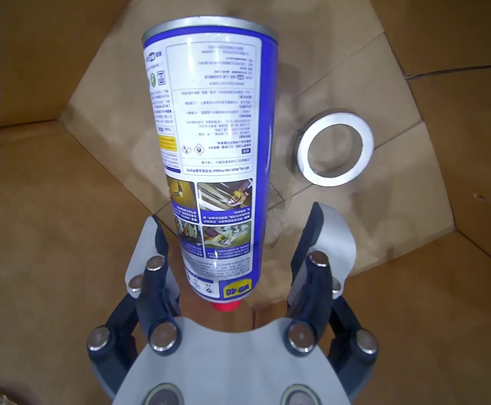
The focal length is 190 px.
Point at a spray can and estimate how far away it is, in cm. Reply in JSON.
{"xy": [215, 153], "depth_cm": 7.5}
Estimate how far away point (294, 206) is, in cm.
16.3
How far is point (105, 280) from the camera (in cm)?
12.4
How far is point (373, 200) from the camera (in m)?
0.150
